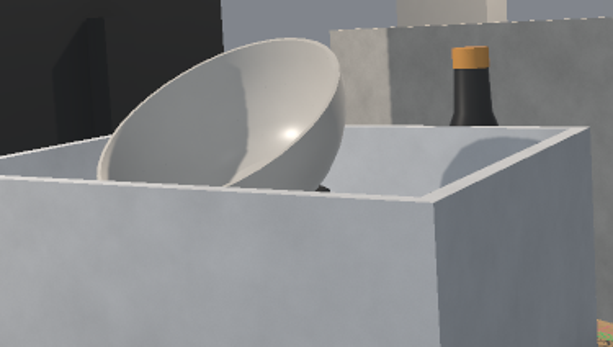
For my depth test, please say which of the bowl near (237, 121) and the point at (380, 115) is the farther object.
point at (380, 115)
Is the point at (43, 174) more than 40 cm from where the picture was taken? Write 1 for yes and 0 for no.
1
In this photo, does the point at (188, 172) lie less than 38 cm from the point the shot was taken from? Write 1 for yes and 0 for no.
0
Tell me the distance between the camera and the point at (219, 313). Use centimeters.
54.5
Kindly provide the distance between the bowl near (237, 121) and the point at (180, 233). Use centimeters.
21.1
